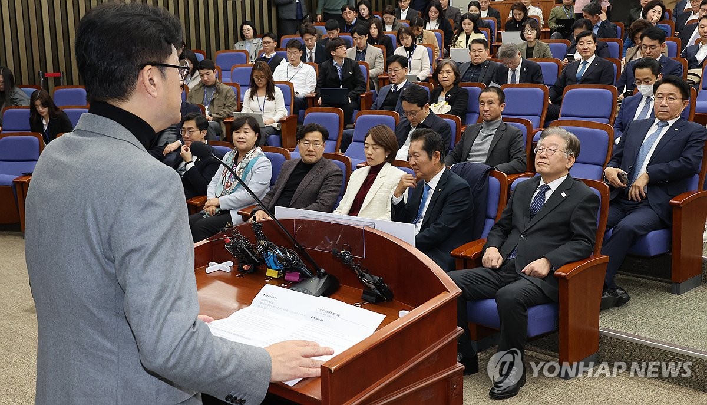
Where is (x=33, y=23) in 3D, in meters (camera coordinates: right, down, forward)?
(-3.58, -2.00, 7.39)

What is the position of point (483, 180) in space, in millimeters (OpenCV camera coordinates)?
(628, -105, 3186)

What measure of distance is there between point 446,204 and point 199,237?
173 cm

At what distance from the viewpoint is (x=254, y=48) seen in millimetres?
8516

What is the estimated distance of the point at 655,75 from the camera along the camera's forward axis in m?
4.45

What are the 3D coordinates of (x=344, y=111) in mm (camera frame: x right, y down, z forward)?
(-90, -890, 6465)

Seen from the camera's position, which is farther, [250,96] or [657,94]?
[250,96]

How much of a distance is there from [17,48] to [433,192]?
6108 mm

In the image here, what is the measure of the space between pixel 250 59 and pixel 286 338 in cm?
757

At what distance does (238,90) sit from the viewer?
655cm

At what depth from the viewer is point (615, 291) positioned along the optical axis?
3.15 metres

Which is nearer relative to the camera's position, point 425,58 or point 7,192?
point 7,192

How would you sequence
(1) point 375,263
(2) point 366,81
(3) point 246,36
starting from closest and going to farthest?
(1) point 375,263, (2) point 366,81, (3) point 246,36

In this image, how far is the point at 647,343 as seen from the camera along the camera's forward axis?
8.65ft

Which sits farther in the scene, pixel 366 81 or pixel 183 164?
pixel 366 81

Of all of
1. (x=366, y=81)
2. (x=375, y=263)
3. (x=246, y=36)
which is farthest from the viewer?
(x=246, y=36)

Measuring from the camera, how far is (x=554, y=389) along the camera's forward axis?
259cm

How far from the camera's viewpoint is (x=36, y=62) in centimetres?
748

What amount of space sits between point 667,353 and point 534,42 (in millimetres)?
4612

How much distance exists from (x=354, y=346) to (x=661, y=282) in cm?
277

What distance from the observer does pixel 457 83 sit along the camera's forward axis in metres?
5.29

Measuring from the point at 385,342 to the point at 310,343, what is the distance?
14 cm

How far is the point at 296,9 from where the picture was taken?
9.38 m
